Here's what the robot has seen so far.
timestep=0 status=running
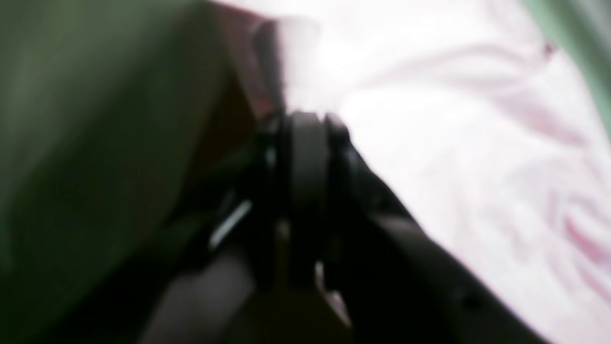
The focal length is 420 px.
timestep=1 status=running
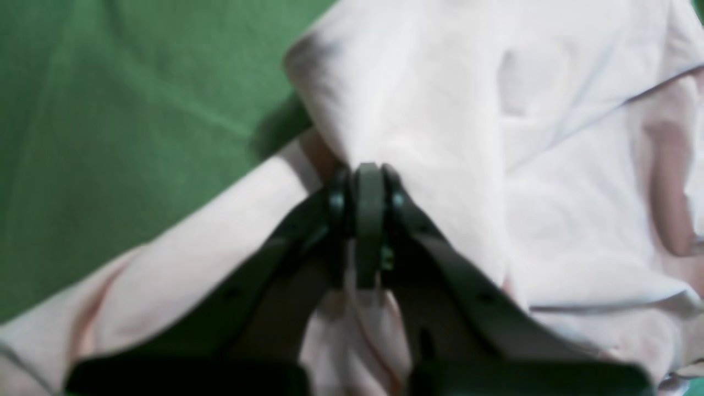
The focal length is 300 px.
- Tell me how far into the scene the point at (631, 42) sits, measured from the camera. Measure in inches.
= 8.4
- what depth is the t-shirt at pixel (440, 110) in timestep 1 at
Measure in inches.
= 5.7
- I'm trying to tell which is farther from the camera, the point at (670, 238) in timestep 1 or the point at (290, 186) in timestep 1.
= point at (670, 238) in timestep 1
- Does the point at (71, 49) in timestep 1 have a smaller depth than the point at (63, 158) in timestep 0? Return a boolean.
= True
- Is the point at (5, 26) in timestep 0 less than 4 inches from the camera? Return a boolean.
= False
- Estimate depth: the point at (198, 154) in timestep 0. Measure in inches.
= 9.7
